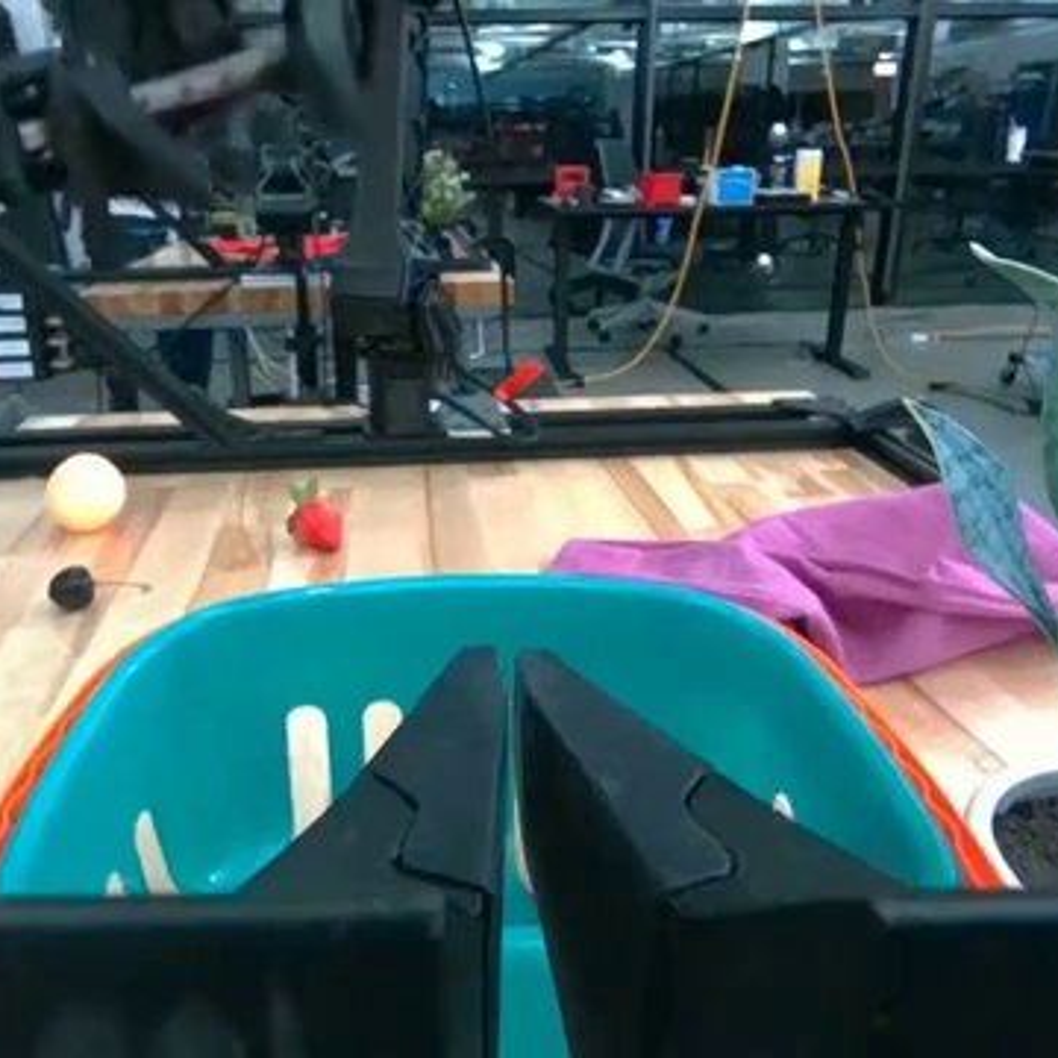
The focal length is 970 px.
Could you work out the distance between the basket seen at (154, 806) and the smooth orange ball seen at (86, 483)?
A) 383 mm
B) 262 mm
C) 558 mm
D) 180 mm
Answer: A) 383 mm
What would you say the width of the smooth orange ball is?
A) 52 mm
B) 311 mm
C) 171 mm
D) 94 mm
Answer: A) 52 mm
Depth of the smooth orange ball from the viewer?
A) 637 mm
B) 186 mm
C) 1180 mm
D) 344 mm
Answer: A) 637 mm
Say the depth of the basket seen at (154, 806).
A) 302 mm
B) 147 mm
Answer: A) 302 mm
